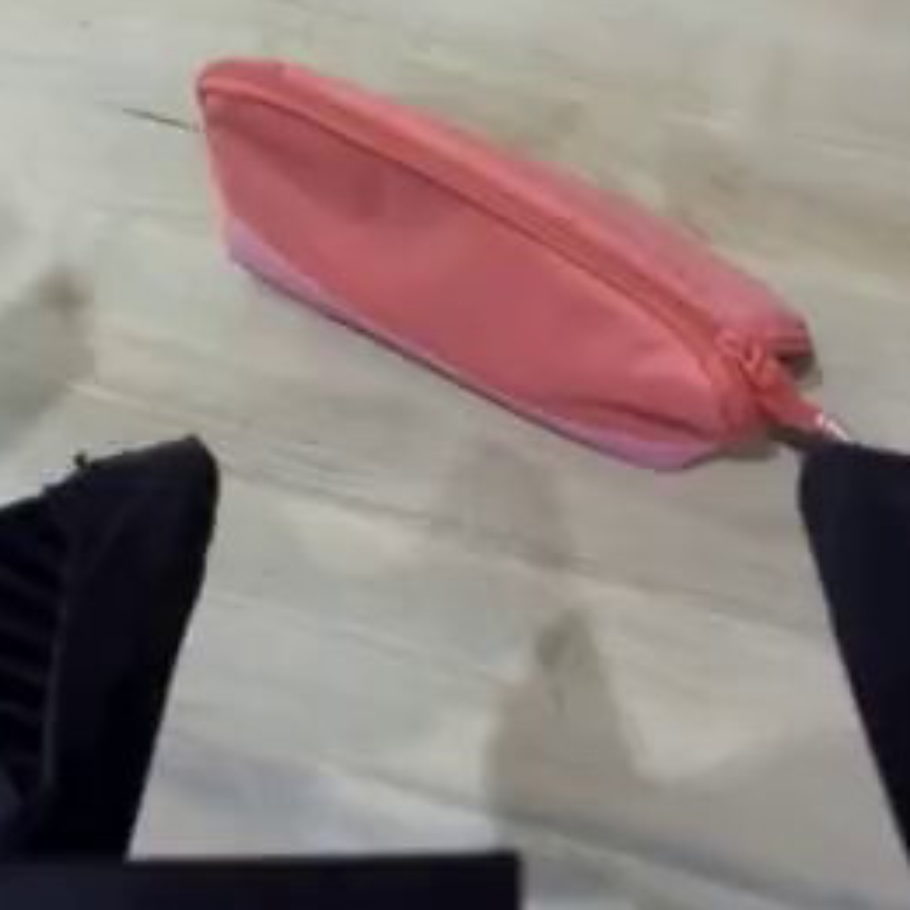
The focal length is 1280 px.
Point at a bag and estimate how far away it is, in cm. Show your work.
Position in the image: (435, 239)
Opposite edges: (204, 122), (824, 432)
Size in pixels = √((824 − 204)² + (432 − 122)²) = 693 px
True size ≈ 24.2 cm
Distance = focal length × true size ÷ size in pixels = 1280 × 24.2 ÷ 693 = 44.7 cm
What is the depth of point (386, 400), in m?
0.492
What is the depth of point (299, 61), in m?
0.533
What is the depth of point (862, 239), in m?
0.491
